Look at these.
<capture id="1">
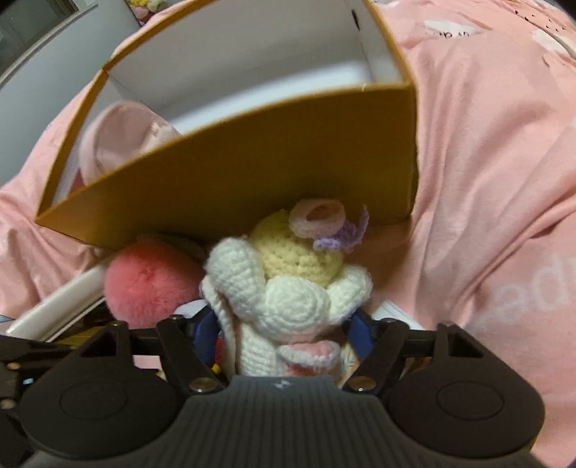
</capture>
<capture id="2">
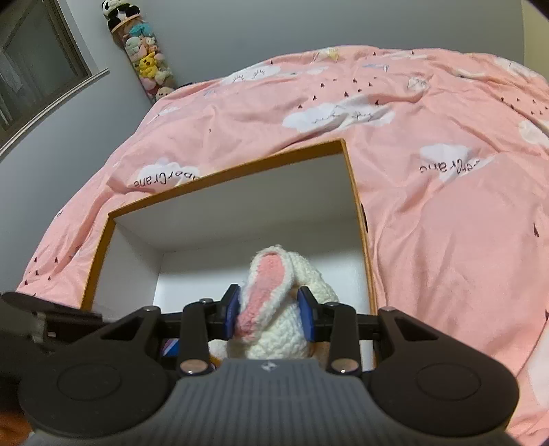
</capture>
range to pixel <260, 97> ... 54 cm
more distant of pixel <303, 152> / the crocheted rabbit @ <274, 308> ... pixel <303, 152>
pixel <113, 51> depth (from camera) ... 131 cm
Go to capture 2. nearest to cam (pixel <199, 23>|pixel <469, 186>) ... pixel <469, 186>
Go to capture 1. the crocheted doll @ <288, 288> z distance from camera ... 11 cm
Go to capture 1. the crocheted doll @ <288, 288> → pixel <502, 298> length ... 8 cm
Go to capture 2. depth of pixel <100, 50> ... 121 cm
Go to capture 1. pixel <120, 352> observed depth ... 7 cm
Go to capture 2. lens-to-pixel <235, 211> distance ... 27 cm
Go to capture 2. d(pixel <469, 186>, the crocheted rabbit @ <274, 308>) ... 28 cm
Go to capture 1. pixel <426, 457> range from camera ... 3 cm
